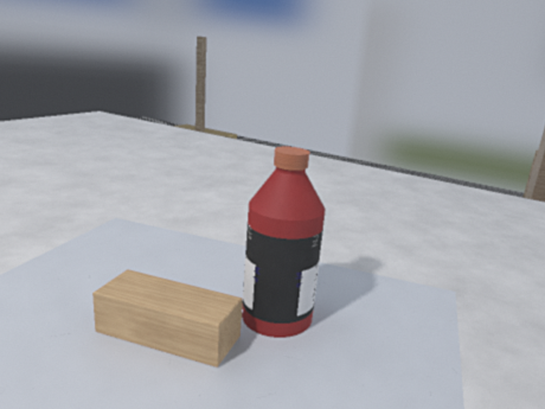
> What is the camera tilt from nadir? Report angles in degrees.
70
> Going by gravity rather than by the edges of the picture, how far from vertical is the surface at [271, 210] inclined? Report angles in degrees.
33
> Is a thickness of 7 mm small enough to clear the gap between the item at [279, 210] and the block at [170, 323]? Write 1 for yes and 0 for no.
1
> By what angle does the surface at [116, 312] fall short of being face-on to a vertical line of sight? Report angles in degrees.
90
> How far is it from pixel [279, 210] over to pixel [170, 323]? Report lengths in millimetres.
125
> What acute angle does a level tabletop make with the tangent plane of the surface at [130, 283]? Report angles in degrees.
0
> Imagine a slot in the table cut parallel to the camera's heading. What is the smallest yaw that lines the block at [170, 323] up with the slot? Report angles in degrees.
71
